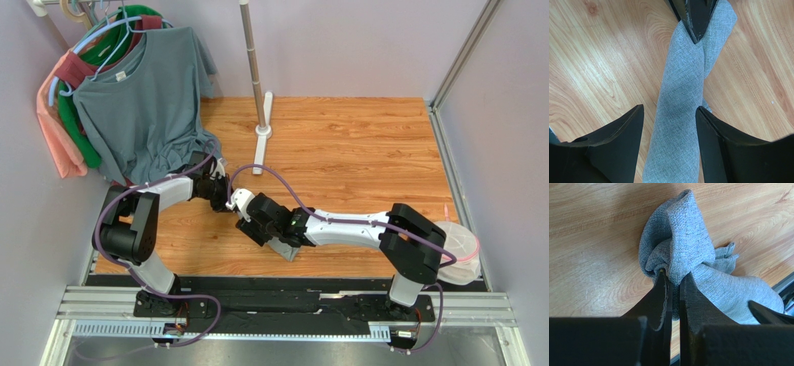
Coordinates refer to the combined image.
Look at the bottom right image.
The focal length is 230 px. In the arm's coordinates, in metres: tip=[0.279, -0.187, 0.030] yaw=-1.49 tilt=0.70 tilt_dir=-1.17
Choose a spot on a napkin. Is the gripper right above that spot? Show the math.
Napkin: at (677, 229)
Going straight down, the gripper lands at: (655, 254)
Gap right in the image: about -0.002 m
Gap up in the image: about 0.036 m
Image right, in the arm's axes = (cos(yaw), sin(yaw)) = (cos(-1.49), sin(-1.49)) = (0.081, -0.997)
Image up, in the arm's axes = (-sin(yaw), cos(yaw)) = (0.997, 0.081)
Move = gap right * image right + gap up * image up = -0.002 * (0.081, -0.997) + 0.036 * (0.997, 0.081) = (0.036, 0.005) m
Target = tip + move = (0.279, -0.187) + (0.036, 0.005) = (0.315, -0.182) m
Distance to move = sqrt(0.036^2 + 0.005^2) = 0.036 m
Lined up (within 0.02 m)? 0.036 >= 0.02, so no
